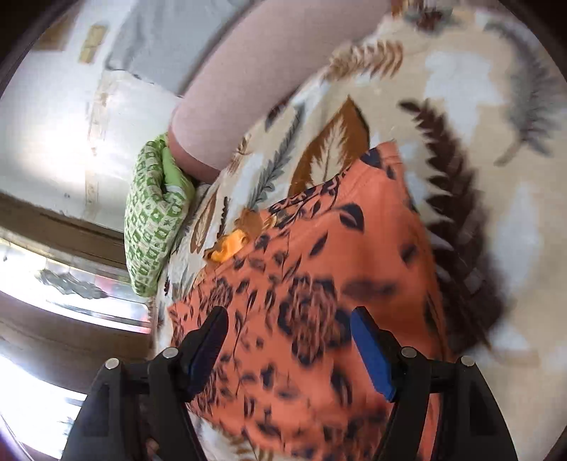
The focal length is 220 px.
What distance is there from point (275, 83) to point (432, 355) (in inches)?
20.06

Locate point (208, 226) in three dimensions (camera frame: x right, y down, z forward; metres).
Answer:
(-0.180, -0.053, 0.478)

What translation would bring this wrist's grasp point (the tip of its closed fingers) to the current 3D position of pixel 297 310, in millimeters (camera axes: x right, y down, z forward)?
(7, 15, 50)

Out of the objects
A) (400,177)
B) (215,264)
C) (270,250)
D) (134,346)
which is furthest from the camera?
(134,346)

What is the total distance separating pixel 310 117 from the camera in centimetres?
27.7

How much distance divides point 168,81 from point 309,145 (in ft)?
1.773

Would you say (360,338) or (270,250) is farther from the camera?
(270,250)

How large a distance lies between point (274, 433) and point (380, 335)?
14.8cm

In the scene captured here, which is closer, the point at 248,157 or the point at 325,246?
the point at 325,246

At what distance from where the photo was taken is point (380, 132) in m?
0.182

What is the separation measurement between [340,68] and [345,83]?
5.2 cm

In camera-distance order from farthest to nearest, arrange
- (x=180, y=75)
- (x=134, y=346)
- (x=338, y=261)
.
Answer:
(x=134, y=346) → (x=180, y=75) → (x=338, y=261)

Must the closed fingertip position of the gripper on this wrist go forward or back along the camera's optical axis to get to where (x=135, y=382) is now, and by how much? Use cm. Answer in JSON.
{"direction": "back", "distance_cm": 7.3}

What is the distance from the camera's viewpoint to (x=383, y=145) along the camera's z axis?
0.132 metres

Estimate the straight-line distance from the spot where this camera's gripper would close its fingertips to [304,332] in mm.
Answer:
49

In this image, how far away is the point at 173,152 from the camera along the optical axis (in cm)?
55.5

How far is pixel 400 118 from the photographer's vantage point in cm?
16.5

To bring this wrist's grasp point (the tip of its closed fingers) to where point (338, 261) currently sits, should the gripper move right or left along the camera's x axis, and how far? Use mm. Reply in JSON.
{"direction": "right", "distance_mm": 38}

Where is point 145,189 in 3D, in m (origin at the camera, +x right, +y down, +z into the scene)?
(-0.424, -0.180, 0.535)

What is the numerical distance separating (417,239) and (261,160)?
31.4 centimetres

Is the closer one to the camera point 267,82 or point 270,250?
point 270,250

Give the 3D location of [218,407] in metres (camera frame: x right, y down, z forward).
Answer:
(-0.085, 0.197, 0.210)

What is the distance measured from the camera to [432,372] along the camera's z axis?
0.200 ft

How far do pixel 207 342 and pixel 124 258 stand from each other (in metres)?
1.415

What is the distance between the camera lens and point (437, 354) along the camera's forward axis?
9.0 centimetres

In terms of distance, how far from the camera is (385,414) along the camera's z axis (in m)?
0.097

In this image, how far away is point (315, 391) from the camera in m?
0.137
